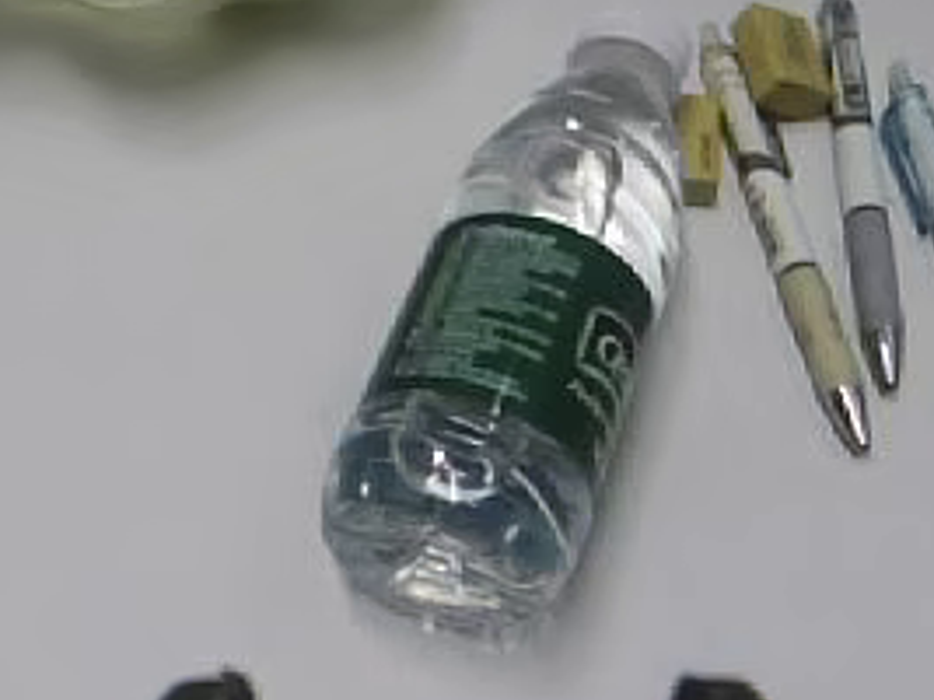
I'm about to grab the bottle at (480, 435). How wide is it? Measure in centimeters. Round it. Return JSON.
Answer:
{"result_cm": 5}
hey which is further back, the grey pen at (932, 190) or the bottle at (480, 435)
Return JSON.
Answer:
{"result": "grey pen"}
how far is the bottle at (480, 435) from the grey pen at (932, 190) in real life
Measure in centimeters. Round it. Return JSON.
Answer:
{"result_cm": 17}
